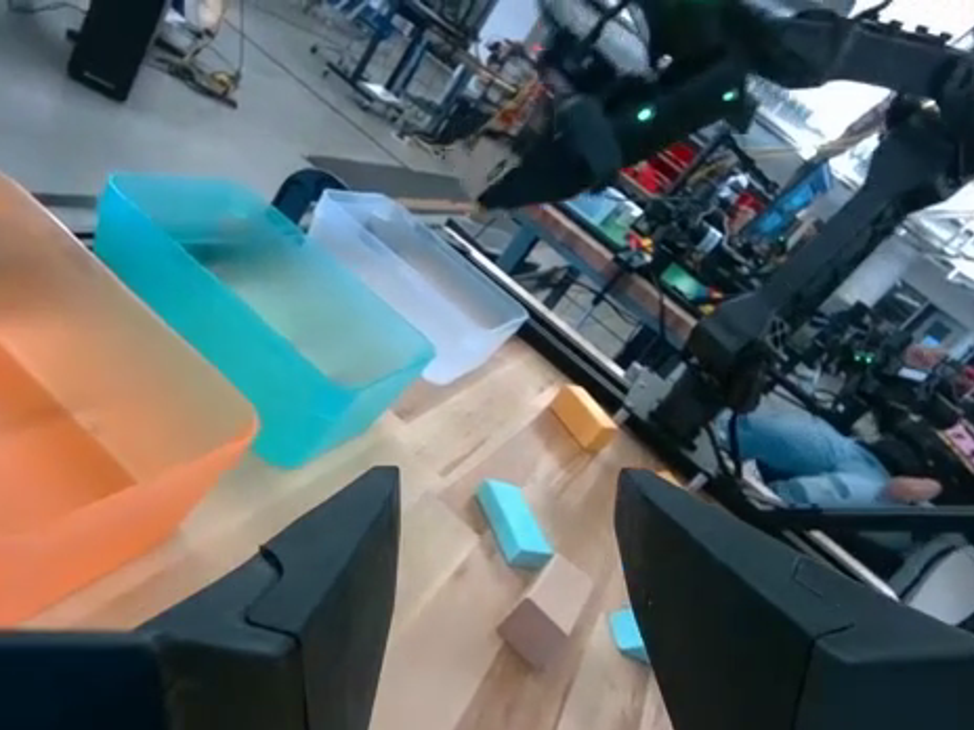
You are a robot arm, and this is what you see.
**In image coordinates where y increases downward, which object has the smaller y value: the teal block at (521, 538) or the orange block at (576, 410)?**
The orange block

**If y coordinates were measured upward from the bottom edge of the photo, which of the teal block at (521, 538) or the orange block at (576, 410) would have the smaller y?**
The teal block

